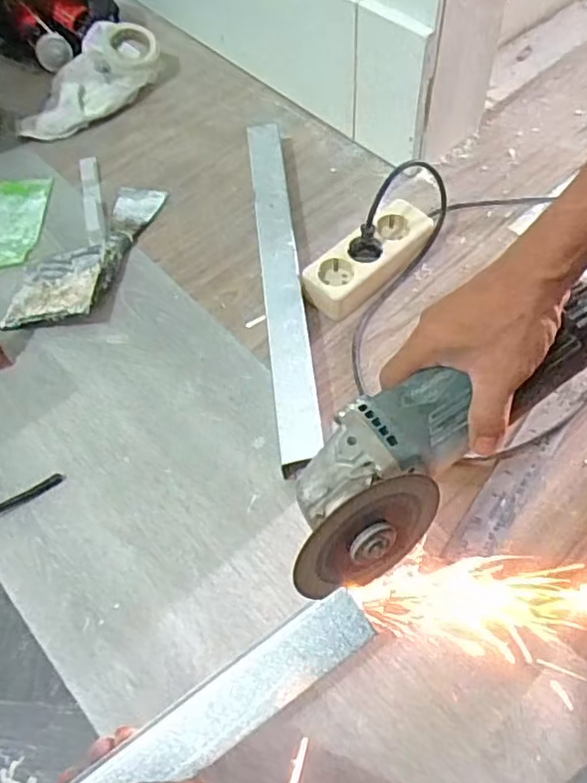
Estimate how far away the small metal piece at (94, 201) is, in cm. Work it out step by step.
Endpoints: (86, 157), (98, 243)
Physical span: about 10.3 cm
Span in pixels = sqrt((98 - 86)^2 + (243 - 157)^2) = 87 px
Focal length: about 630 px
Depth = focal length * physical span / span in pixels = 630 * 10.3 / 87 = 74.6 cm
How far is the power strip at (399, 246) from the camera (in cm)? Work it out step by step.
Endpoints: (311, 304), (426, 214)
Physical span: about 15.6 cm
Span in pixels = sqrt((426 - 311)^2 + (304 - 214)^2) = 146 px
Depth = focal length * physical span / span in pixels = 630 * 15.6 / 146 = 67.3 cm
